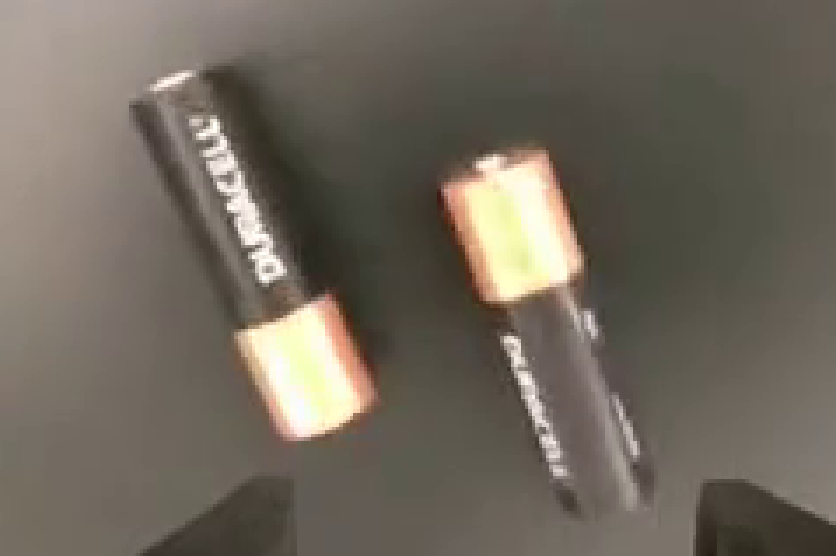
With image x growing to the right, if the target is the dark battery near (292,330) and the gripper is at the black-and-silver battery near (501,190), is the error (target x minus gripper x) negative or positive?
negative

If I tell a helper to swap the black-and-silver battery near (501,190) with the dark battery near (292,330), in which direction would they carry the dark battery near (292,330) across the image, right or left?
right

